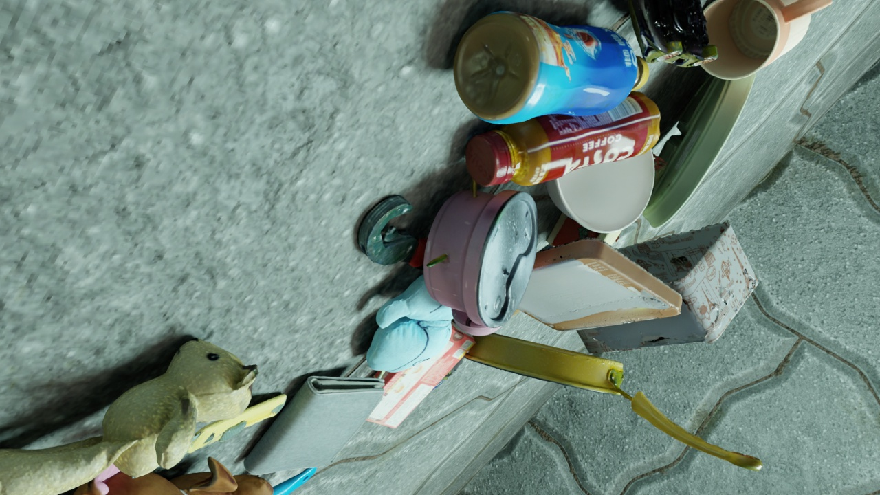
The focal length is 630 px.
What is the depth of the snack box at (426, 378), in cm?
75.0
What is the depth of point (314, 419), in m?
0.63
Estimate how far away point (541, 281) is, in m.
0.88
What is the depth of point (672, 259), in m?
0.61
